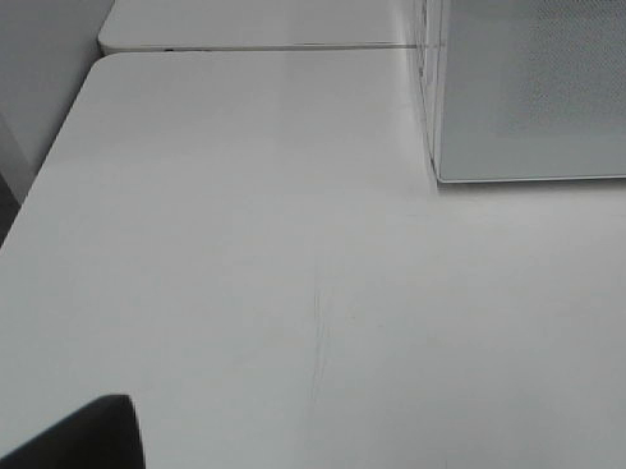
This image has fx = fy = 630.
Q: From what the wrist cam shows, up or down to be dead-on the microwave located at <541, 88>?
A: up
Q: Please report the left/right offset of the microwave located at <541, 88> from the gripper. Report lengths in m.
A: right by 0.111
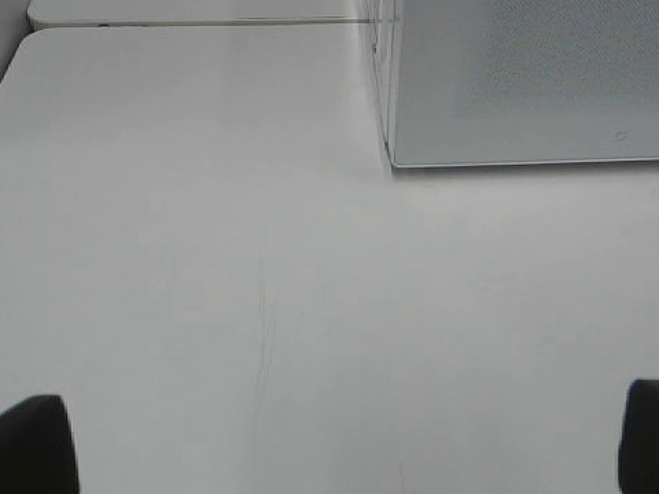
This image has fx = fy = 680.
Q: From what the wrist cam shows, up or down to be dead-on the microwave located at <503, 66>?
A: up
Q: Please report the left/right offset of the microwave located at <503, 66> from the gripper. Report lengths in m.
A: right by 0.111
